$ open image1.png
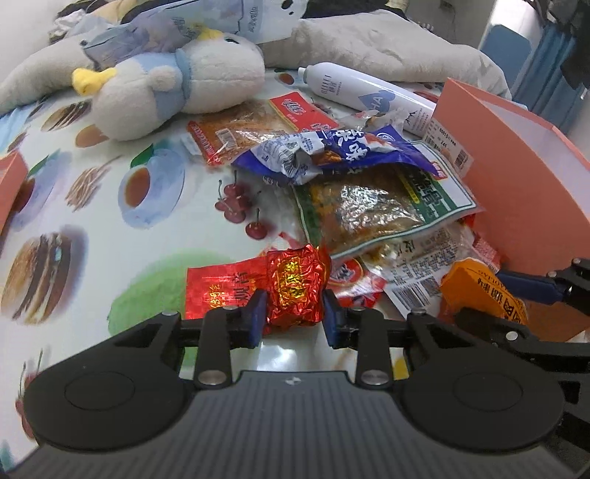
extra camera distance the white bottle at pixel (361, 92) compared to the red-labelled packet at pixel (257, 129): 4.9 centimeters
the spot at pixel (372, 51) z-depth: 45.7 centimeters
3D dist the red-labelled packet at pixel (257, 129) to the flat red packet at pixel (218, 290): 20.8 centimeters
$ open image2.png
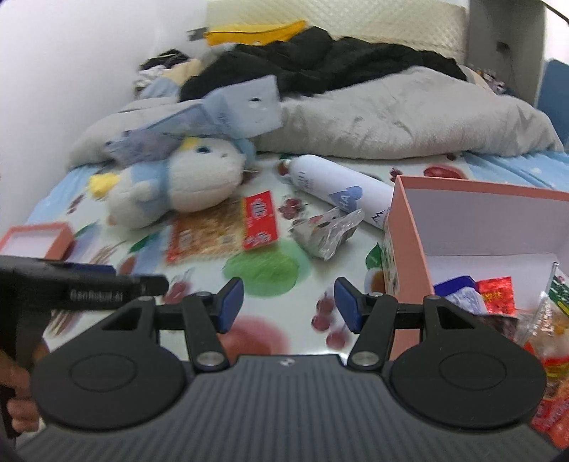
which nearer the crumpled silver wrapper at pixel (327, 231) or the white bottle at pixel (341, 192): the crumpled silver wrapper
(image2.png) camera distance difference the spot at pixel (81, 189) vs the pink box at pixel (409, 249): 32.0 centimeters
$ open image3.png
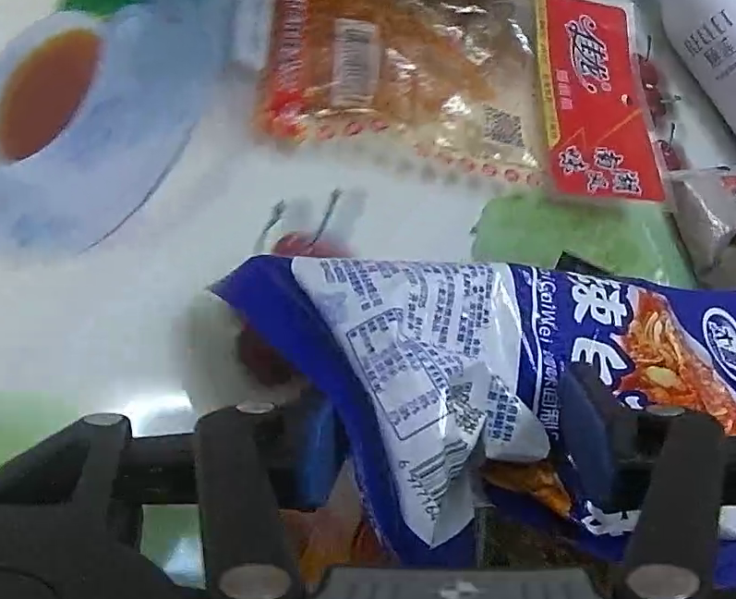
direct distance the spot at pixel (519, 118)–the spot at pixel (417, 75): 4.4 centimeters
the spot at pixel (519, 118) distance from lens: 25.3 centimeters
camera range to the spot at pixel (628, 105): 26.9 centimeters
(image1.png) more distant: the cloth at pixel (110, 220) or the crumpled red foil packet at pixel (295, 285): the cloth
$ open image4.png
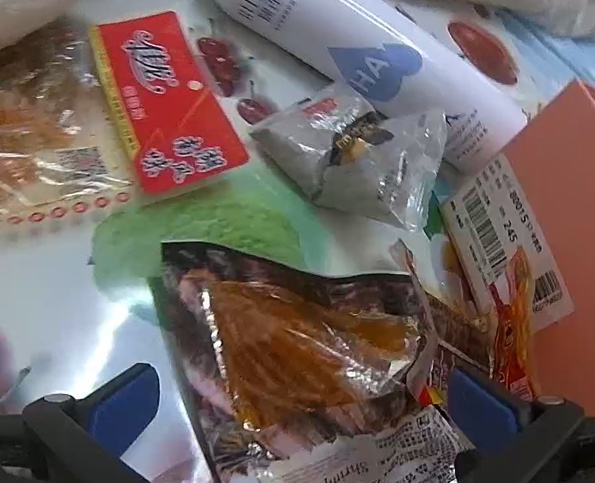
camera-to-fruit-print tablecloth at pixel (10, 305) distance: 15.4 centimeters
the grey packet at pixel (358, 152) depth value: 21.4 centimeters
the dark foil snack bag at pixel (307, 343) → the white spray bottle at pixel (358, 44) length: 17.4 centimeters
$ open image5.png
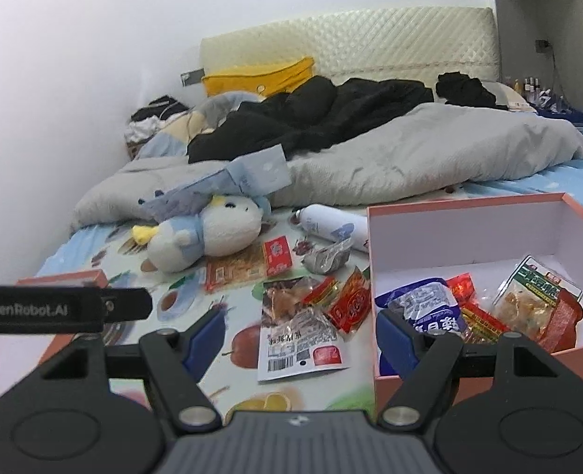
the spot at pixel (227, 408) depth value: 36.5 centimeters
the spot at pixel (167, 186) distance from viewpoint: 84.2 centimeters
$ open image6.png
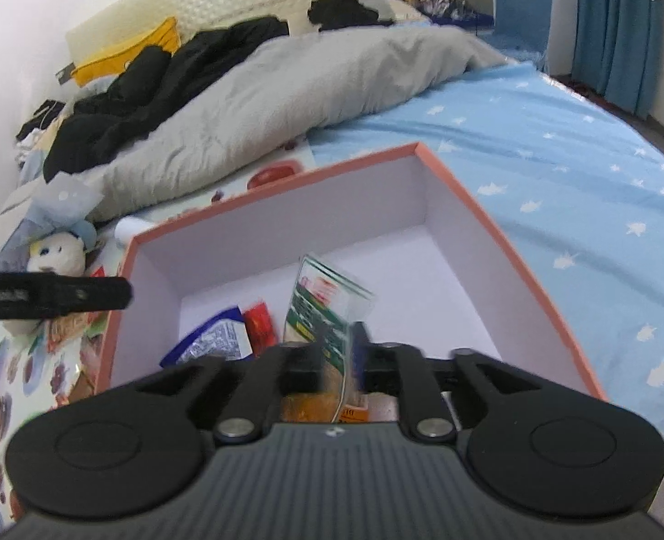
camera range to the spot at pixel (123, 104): 64.1 centimeters
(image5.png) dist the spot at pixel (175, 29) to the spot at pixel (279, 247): 200.4 centimeters
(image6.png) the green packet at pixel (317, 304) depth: 14.6 centimeters
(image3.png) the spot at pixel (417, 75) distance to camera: 23.7 centimeters
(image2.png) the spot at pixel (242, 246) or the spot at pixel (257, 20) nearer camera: the spot at pixel (242, 246)
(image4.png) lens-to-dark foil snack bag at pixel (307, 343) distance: 16.9 centimeters
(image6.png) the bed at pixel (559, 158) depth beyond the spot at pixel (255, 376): 34.4 centimeters
